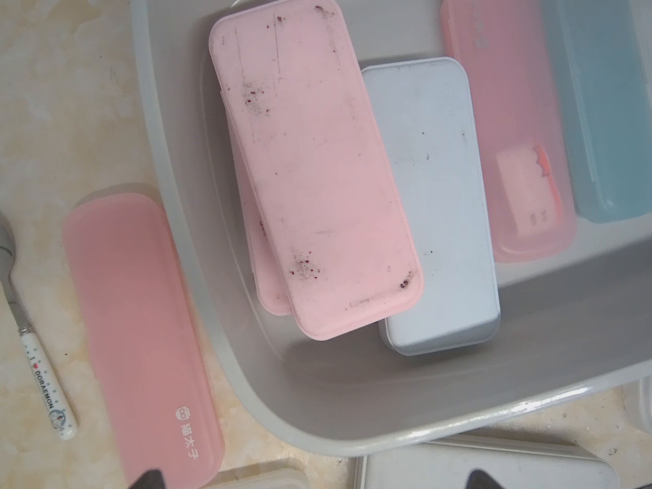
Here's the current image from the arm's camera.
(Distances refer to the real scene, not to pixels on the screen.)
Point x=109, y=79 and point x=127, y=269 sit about 0.142 m from each other.
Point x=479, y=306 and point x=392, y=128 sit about 0.132 m from each other.
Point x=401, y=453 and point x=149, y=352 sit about 0.198 m from each other.
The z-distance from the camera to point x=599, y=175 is 0.277 m.
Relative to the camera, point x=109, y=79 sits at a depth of 0.275 m.
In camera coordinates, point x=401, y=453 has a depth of 0.252 m.
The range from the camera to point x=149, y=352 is 0.246 m.
